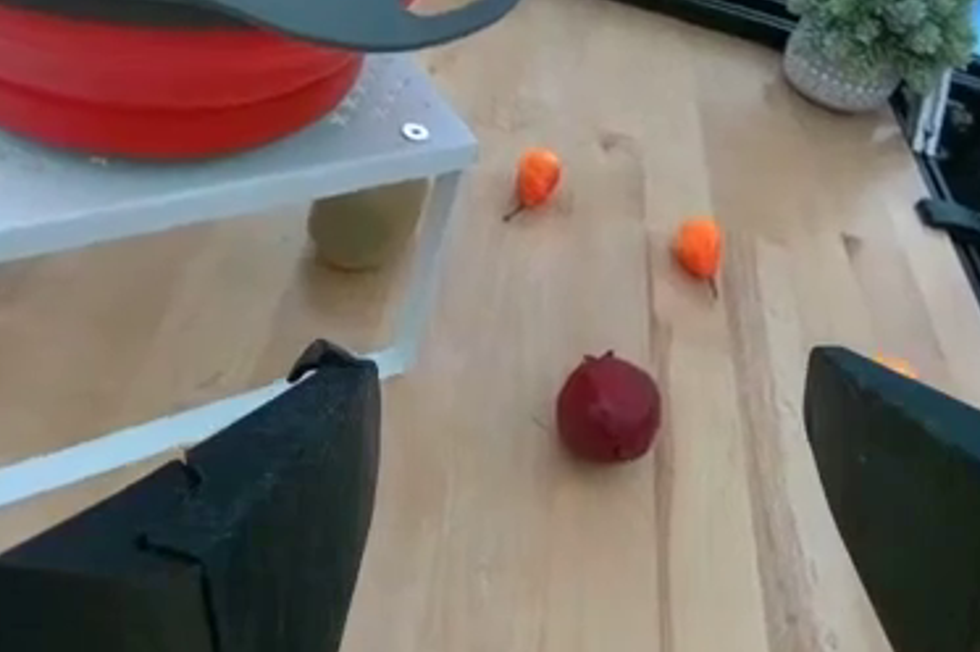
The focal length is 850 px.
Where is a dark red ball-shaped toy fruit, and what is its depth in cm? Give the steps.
Pixel: (605, 400)
Edge pixels: (609, 353), (609, 461)
Span in pixels = 461 - 353 = 108 px
Real span ≈ 4.6 cm
Distance = focal length * real span / span in pixels = 850 * 4.6 / 108 = 36.2 cm
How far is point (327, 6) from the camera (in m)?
0.192
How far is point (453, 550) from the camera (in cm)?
33.7
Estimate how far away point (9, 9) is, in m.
0.184
